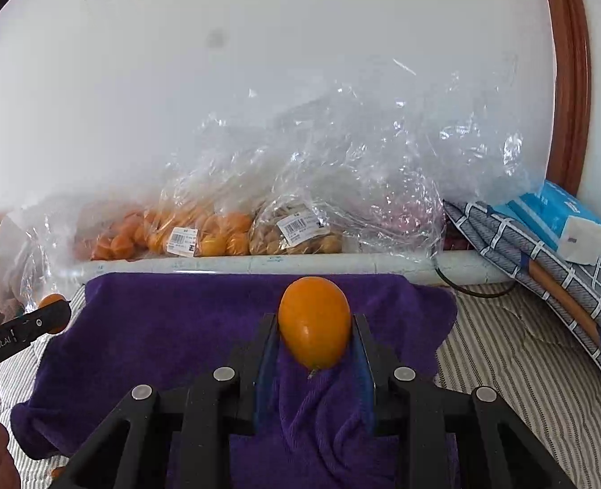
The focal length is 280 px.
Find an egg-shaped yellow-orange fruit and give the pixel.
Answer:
(314, 322)

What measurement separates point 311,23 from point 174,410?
0.406 metres

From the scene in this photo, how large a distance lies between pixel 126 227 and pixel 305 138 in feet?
1.014

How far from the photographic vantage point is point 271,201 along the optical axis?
33.2 cm

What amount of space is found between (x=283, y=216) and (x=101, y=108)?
14.87 inches

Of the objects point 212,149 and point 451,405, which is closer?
point 451,405

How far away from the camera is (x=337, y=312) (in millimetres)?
106

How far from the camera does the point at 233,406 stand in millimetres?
68

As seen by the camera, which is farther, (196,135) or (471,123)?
(196,135)

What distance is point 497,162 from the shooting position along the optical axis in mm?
155

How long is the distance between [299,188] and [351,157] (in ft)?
0.231

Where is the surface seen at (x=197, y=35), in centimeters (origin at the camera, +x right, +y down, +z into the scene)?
(-14.9, -29.3, 28.5)

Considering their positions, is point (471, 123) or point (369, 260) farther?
point (369, 260)

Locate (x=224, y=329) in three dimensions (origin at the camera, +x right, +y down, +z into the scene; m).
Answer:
(-0.070, 0.076, 0.236)

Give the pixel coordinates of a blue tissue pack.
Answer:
(564, 225)

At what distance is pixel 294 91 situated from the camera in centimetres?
32.3

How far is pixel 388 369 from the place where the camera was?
0.255 ft

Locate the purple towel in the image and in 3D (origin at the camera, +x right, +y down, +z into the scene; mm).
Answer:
[175,323], at (-124, 77, 244)

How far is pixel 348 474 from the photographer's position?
12.2 centimetres

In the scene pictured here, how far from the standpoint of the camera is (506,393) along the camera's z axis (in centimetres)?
14.8
